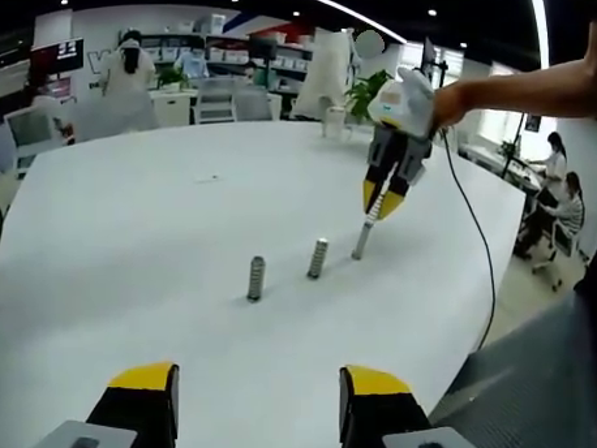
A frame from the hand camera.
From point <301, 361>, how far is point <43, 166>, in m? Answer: 0.926
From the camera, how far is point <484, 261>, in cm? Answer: 49.2
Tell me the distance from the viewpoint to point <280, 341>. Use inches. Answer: 10.5
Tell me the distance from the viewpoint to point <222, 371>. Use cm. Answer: 22.2
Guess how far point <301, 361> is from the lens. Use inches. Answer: 9.8
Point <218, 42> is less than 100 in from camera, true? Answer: no
